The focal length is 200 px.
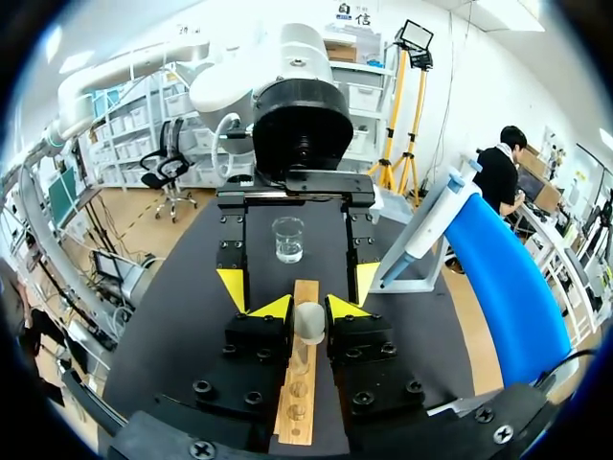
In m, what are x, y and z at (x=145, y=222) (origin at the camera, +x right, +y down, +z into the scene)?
(-1.810, -0.011, 1.671)

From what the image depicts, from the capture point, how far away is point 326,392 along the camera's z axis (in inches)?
8.89

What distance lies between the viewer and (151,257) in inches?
51.51

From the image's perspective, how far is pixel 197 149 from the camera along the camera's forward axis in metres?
1.825

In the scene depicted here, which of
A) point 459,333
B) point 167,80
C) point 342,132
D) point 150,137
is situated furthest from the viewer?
point 150,137

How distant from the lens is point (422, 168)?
2185mm

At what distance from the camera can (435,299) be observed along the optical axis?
356 mm

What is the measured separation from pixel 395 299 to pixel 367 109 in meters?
1.639

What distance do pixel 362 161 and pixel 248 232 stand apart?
6.025 ft

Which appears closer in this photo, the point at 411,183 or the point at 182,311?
the point at 182,311

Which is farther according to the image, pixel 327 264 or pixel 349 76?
pixel 349 76

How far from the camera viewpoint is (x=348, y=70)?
63.36 inches

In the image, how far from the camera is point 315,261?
1.468 feet

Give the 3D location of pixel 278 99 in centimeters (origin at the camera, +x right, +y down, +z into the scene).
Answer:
(-1.9, -7.2, 10.0)

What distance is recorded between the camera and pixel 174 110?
59.10 inches

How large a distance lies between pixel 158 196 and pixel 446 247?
2873mm

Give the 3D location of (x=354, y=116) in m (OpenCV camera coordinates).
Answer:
(0.466, -1.125, 1.876)

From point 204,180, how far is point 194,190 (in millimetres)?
322

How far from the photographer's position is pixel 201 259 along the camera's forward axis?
0.426 m

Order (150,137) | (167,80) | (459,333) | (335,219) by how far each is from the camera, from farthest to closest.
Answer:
(150,137) > (167,80) > (335,219) > (459,333)

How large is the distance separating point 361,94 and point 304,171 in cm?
167.7

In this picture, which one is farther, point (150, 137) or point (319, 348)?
point (150, 137)

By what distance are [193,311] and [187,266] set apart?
0.416 ft
